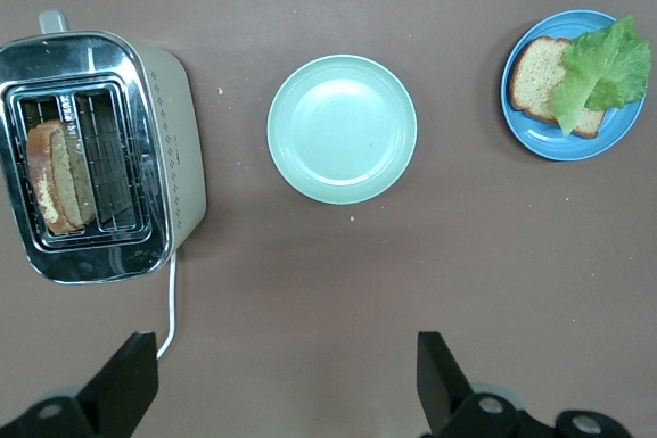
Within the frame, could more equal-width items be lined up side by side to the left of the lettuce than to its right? Yes.
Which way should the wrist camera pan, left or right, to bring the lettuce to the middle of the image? Right.
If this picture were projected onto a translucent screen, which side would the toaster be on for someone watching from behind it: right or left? Right.
